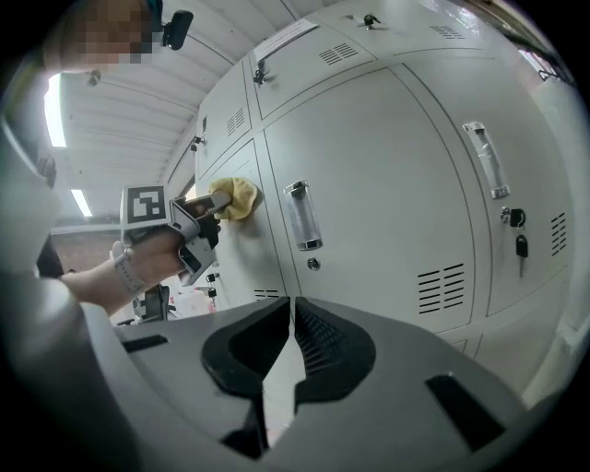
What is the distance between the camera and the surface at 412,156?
~5.2 in

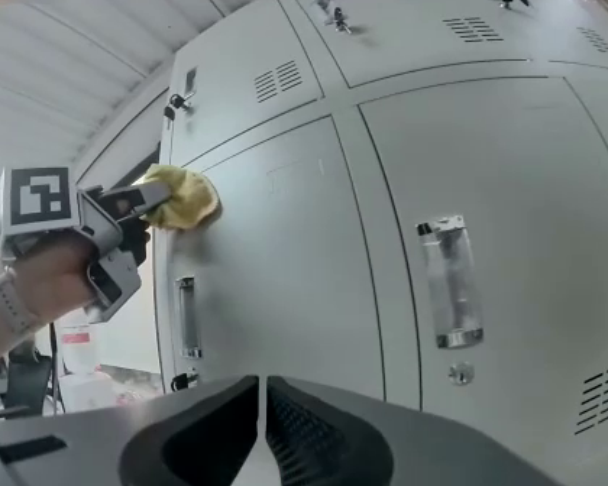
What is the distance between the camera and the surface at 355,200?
~8.3 in

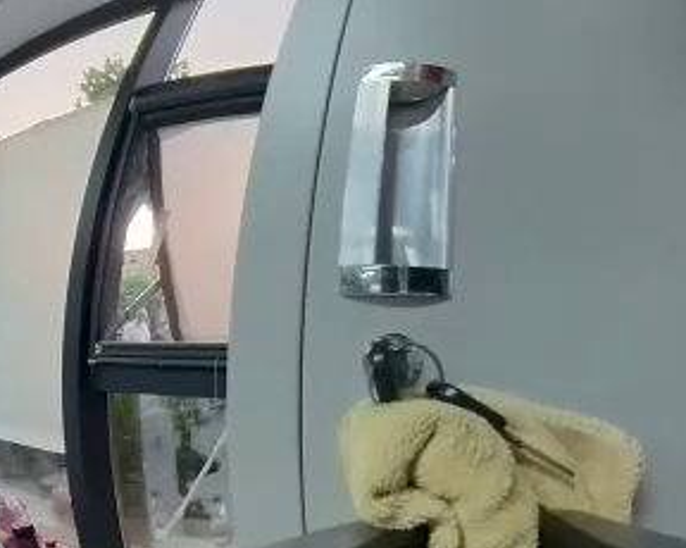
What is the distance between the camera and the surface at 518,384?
~4.5 in

